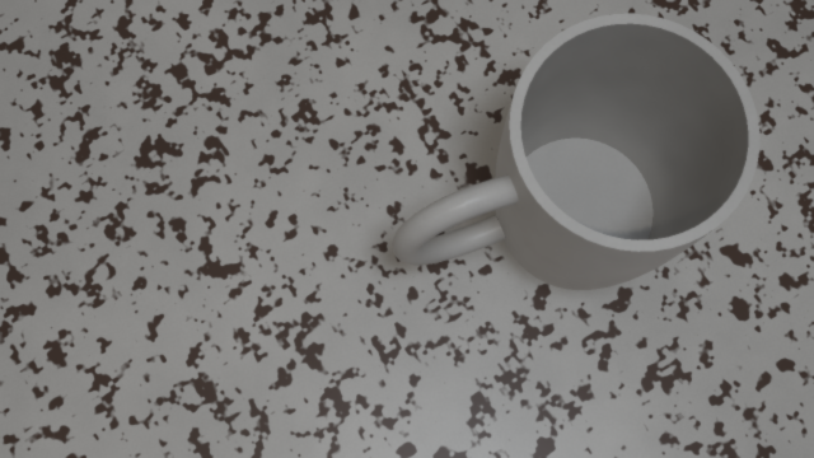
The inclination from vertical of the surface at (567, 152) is 90°.
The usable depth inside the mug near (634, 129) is 10 cm.
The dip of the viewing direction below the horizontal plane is 76°.
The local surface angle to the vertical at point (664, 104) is 3°.
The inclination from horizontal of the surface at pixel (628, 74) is 88°.
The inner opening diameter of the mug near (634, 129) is 7 cm.
